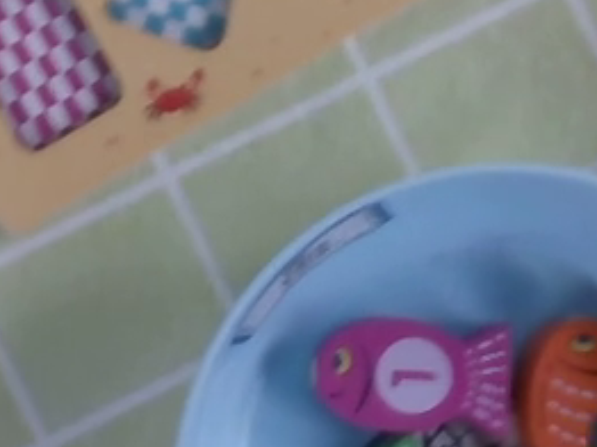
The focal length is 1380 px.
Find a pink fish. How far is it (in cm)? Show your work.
Location: (395, 375)
Edge pixels: (315, 372), (508, 380)
Size in the image = sqrt((508 - 315)^2 + (380 - 372)^2) = 193 px
Physical size ≈ 3.9 cm
Distance = focal length * physical size / size in the image = 1380 * 3.9 / 193 = 27.9 cm
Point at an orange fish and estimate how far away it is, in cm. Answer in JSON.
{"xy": [582, 372], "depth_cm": 28.0}
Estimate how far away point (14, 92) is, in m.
0.291
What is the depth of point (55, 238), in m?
0.293
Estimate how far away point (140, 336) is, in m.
0.292
